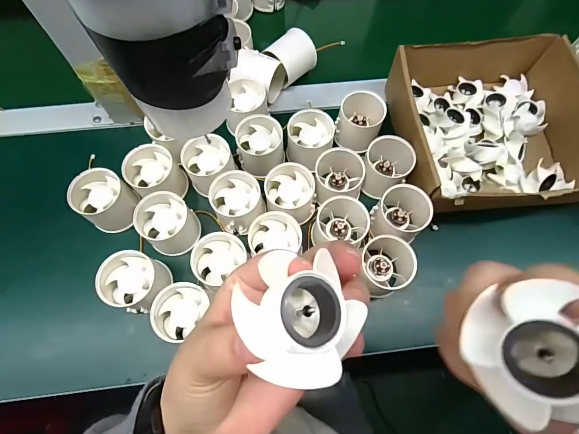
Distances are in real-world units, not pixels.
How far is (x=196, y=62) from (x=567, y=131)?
42.8 cm

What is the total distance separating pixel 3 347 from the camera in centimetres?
33.9

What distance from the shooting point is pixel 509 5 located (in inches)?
49.74

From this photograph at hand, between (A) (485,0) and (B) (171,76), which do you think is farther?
(A) (485,0)

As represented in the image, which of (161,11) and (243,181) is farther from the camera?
(243,181)

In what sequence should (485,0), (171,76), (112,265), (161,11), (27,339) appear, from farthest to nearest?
(485,0)
(27,339)
(112,265)
(171,76)
(161,11)

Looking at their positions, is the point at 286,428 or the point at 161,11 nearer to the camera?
the point at 161,11

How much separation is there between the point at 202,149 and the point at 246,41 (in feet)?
0.531

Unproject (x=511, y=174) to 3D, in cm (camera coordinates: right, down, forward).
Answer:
(23.8, -4.5, 35.6)

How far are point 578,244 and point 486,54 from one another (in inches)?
9.73

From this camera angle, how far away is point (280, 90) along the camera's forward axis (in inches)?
17.29

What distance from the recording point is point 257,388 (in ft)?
0.510

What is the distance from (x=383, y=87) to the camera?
437 millimetres

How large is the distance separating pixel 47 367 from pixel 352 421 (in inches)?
15.23

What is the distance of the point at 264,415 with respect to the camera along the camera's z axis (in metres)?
0.154

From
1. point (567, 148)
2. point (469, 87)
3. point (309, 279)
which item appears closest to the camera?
point (309, 279)

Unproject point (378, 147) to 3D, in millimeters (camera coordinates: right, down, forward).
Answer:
(104, -82, 390)

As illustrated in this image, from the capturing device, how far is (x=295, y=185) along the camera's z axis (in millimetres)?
350

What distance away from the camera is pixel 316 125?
378 millimetres

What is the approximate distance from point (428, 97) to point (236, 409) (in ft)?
1.343

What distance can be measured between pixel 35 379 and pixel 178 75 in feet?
1.154

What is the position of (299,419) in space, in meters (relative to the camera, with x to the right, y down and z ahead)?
(0.012, 0.248, 0.407)

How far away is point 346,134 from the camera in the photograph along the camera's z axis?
39.3 centimetres
